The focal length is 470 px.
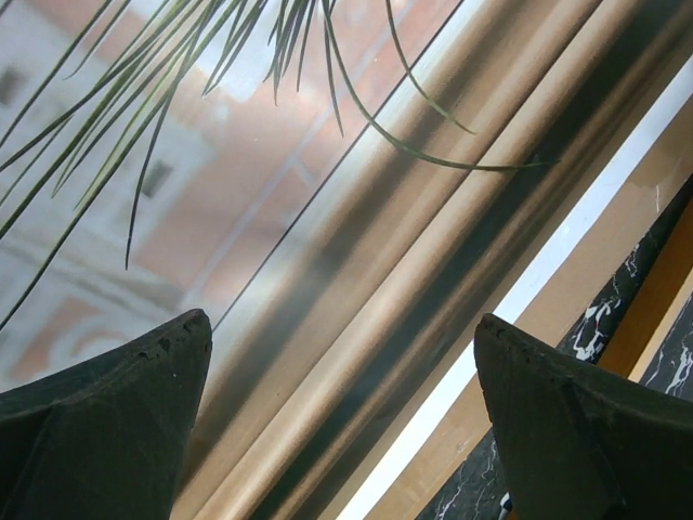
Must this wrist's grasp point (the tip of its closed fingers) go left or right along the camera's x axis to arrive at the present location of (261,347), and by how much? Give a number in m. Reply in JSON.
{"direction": "left", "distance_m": 0.031}

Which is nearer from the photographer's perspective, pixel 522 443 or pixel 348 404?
pixel 522 443

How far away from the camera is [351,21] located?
6.04 inches

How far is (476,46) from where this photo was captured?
176 millimetres

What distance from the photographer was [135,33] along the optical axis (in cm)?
12.9

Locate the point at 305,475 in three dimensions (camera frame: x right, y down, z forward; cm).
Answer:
(-1.9, 10.0, 21.5)

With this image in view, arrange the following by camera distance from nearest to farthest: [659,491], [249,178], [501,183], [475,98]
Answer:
1. [659,491]
2. [249,178]
3. [475,98]
4. [501,183]

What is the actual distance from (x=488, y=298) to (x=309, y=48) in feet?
0.461

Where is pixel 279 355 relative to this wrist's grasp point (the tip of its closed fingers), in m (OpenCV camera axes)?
(-0.025, 0.019, 0.037)

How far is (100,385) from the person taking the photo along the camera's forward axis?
86mm

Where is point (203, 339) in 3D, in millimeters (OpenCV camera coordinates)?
(-43, 24, 140)

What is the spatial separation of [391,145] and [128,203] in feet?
0.306

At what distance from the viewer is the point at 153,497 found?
4.15 inches

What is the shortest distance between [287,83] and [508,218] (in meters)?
0.118

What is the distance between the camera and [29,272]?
0.138m

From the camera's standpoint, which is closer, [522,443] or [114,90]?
[522,443]

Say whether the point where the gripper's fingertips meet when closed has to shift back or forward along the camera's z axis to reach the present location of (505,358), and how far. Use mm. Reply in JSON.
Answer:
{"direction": "back", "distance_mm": 29}

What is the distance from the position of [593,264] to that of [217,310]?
7.88 inches

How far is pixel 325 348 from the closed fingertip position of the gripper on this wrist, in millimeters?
49

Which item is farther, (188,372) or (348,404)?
(348,404)

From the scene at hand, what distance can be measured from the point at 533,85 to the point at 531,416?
0.477 ft

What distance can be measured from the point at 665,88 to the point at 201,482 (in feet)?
0.924

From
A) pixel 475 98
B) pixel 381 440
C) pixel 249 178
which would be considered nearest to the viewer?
pixel 249 178

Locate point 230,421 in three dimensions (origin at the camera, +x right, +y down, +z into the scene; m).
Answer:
(-0.047, 0.065, 0.187)

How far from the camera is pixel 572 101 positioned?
205 millimetres

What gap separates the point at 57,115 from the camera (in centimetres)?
12.8

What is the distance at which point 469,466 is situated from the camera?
27.8 cm
